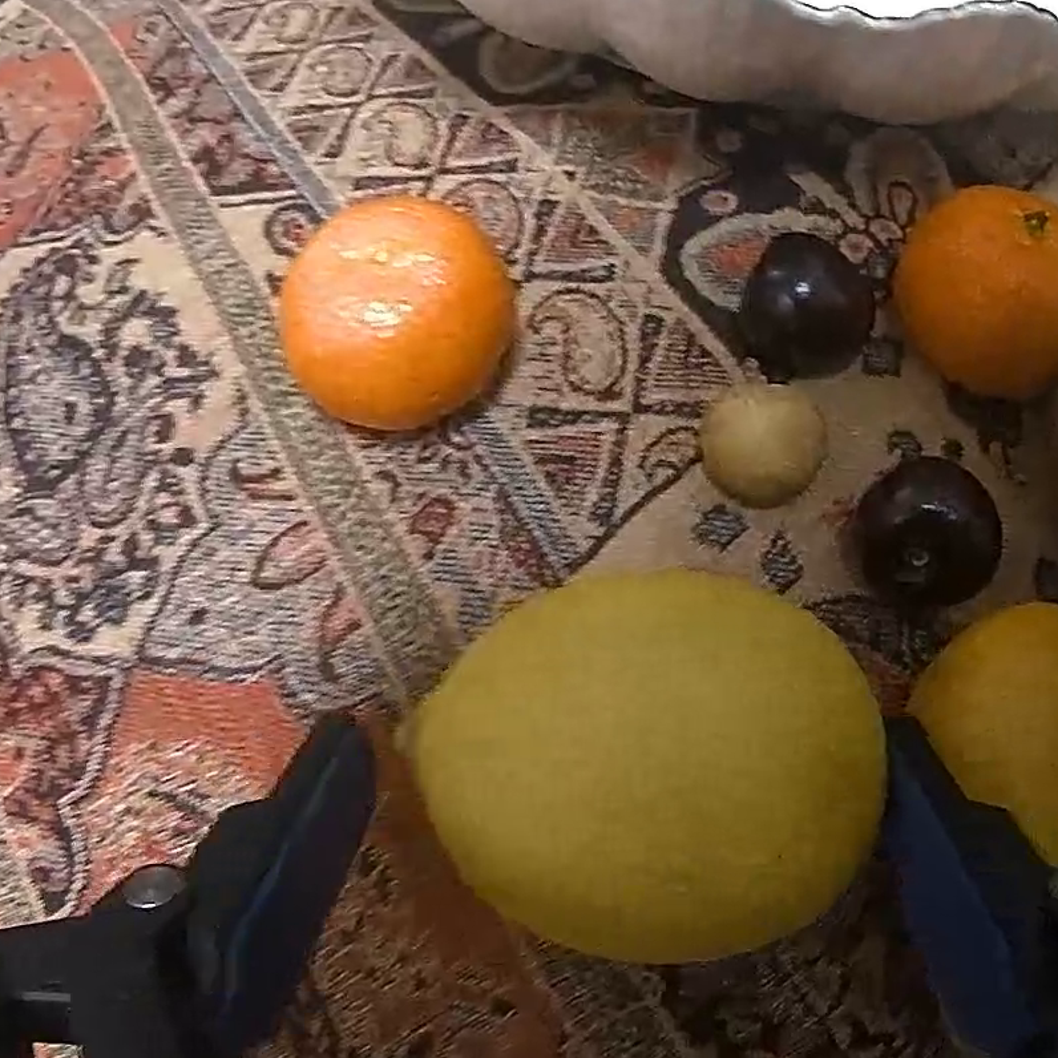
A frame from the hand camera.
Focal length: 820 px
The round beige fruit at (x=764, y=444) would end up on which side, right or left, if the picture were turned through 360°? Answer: Right
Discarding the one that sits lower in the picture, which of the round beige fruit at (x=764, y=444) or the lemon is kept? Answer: The round beige fruit
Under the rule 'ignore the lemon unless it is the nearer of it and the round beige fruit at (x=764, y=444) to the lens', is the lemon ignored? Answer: No
